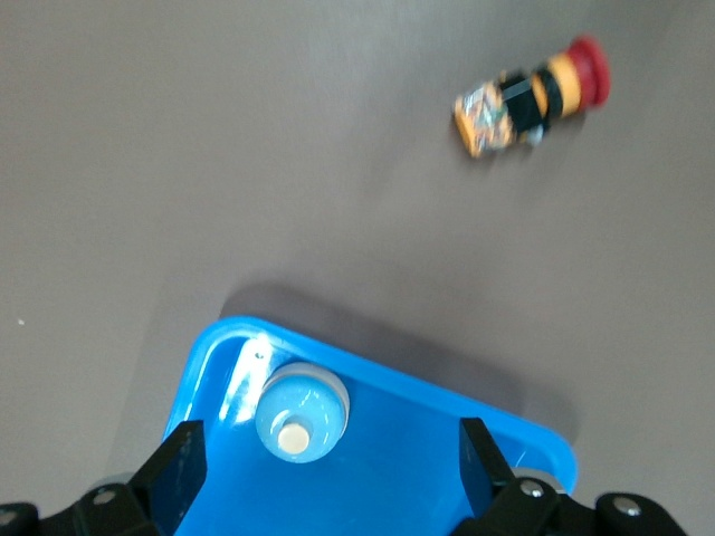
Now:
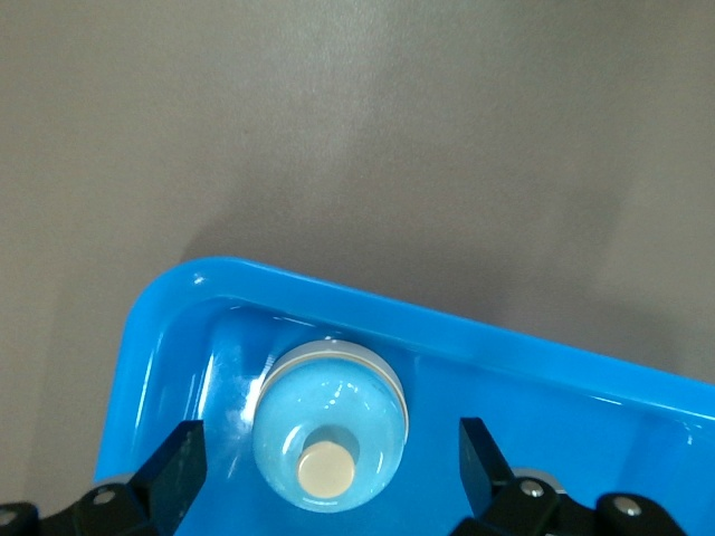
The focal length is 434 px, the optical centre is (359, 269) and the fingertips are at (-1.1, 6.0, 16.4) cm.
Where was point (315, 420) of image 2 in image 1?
[291, 411]
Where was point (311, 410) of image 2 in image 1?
[290, 405]
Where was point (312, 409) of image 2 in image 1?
[291, 404]
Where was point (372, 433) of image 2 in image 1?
[322, 422]
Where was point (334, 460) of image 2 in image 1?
[298, 434]
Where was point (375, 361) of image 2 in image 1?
[334, 380]
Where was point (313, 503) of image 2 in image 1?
[284, 455]
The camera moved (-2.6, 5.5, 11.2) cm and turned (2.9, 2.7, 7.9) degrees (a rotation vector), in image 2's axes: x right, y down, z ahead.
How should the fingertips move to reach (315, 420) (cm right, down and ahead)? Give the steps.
Match in image 1: (291, 411)
Lens distortion: small
Without the rotation = (291, 411) rotated by (-2.9, -2.7, -7.9) degrees = (291, 447)
Parallax in y = 447 − 420 = 27 px
Pixels from centre = 447 − 269 = 178 px
Depth = (focal length × move down − pixels from centre × move ahead) ÷ parallax = (434 × 5.5 − 178 × 11.2) ÷ 27 = (2387 − 1993.6) ÷ 27 = 393.4 ÷ 27 = 14.6 cm
Right of the camera = (x − centre x) × depth ÷ focal length = (315 − 359) × 14.6 ÷ 434 = -1.5 cm
Down from the camera = (y − centre y) × depth ÷ focal length = (420 − 269) × 14.6 ÷ 434 = 5.1 cm
Offset = (right, down, depth) − fingertips = (-1.5, 5.1, 14.6) − (-1.1, 6.0, 16.4) = (-0.4, -0.9, -1.8) cm
Is that point where the fingertips would close? yes
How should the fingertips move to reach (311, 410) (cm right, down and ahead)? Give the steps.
Match in image 1: (290, 405)
Lens distortion: small
Without the rotation = (290, 405) rotated by (-2.9, -2.7, -7.9) degrees = (289, 441)
Parallax in y = 441 − 410 = 31 px
Pixels from centre = 441 − 269 = 172 px
Depth = (focal length × move down − pixels from centre × move ahead) ÷ parallax = (434 × 5.5 − 172 × 11.2) ÷ 31 = (2387 − 1926.4) ÷ 31 = 460.6 ÷ 31 = 14.9 cm
Right of the camera = (x − centre x) × depth ÷ focal length = (311 − 359) × 14.9 ÷ 434 = -1.6 cm
Down from the camera = (y − centre y) × depth ÷ focal length = (410 − 269) × 14.9 ÷ 434 = 4.8 cm
Offset = (right, down, depth) − fingertips = (-1.6, 4.8, 14.9) − (-1.1, 6.0, 16.4) = (-0.5, -1.2, -1.5) cm
Is that point where the fingertips would close? maybe
